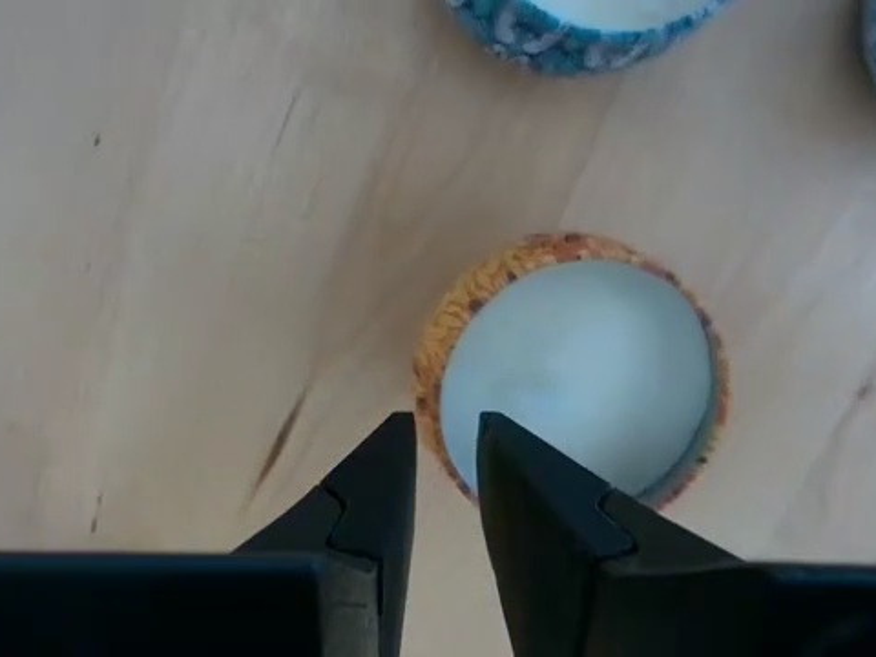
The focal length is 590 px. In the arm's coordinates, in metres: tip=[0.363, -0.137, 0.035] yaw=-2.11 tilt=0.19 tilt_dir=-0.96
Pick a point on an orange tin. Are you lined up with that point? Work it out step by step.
Orange tin: pixel (575, 364)
Where the gripper would land: (437, 425)
Offset right in the image ~ 0.026 m
Offset up in the image ~ 0.012 m
Image right, in the arm's axes = (cos(yaw), sin(yaw)) = (cos(-2.11), sin(-2.11)) = (-0.513, -0.858)
Image up, in the arm's axes = (-sin(yaw), cos(yaw)) = (0.858, -0.513)
Move = offset right * image right + offset up * image up = 0.026 * (-0.513, -0.858) + 0.012 * (0.858, -0.513) = (-0.003, -0.028) m
New position = tip + move = (0.363, -0.137) + (-0.003, -0.028) = (0.360, -0.165) m
Length of the move = sqrt((-0.003)**2 + (-0.028)**2) = 0.028 m
Lined up (within 0.02 m)? 0.028 >= 0.02, so no
